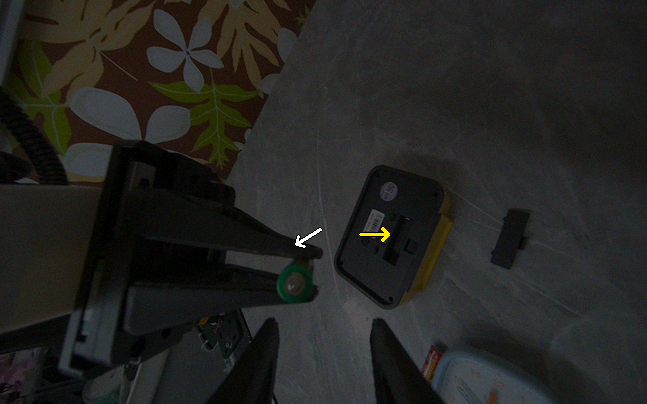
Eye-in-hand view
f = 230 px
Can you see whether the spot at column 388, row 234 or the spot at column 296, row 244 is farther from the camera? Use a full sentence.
Comparing how far the spot at column 388, row 234 and the spot at column 296, row 244 are from the camera, the farther is the spot at column 388, row 234.
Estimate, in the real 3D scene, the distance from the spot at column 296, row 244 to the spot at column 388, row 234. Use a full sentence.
The spot at column 296, row 244 and the spot at column 388, row 234 are 190mm apart.
